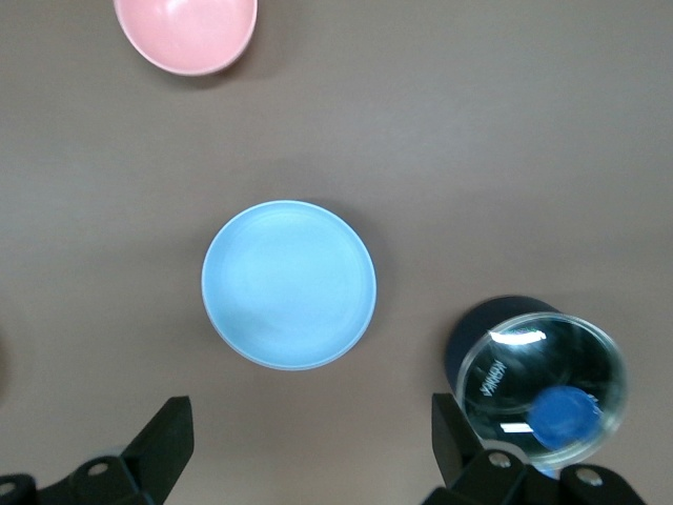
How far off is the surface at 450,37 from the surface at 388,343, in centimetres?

Best guess: 35 centimetres.

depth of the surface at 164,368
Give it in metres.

It's roughly 0.51 metres from the lens.

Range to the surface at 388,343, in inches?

I'd estimate 20 inches.

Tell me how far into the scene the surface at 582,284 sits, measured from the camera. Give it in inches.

Somewhere near 19 inches.

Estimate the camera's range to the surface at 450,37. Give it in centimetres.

43 centimetres or so.

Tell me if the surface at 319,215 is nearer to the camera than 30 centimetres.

No

